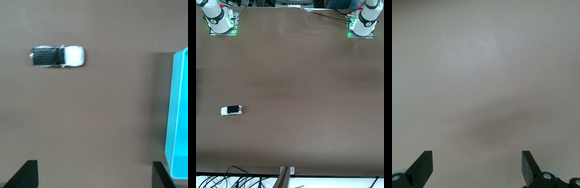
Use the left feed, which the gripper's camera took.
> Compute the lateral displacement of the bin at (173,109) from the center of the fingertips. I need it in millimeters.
The lateral offset of the bin at (173,109) from the gripper fingertips is 171 millimeters to the right.
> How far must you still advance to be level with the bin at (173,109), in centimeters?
The along-axis distance from the fingertips to the bin at (173,109) works out to 31.5 centimeters.
